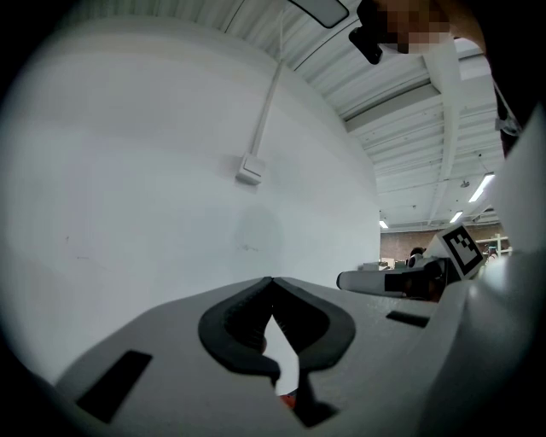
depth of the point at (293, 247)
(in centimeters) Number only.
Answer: 53.5
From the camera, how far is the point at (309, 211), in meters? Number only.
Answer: 0.614
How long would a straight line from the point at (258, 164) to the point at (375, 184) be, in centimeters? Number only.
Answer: 211.0
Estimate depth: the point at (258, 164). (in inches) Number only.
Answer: 16.4
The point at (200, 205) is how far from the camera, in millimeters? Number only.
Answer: 345
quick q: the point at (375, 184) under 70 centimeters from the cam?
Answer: no
